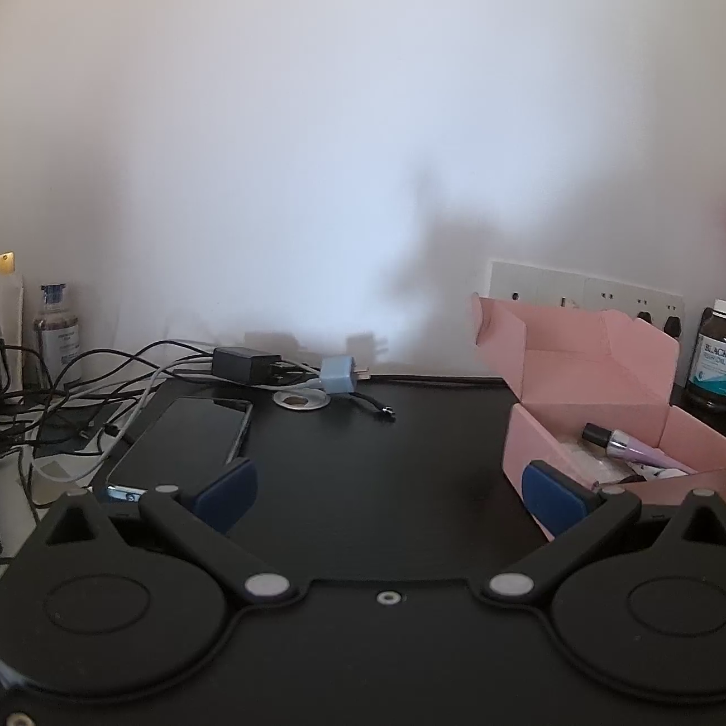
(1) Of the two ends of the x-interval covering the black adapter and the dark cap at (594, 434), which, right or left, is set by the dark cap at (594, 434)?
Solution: Right
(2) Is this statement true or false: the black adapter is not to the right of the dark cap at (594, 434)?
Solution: True
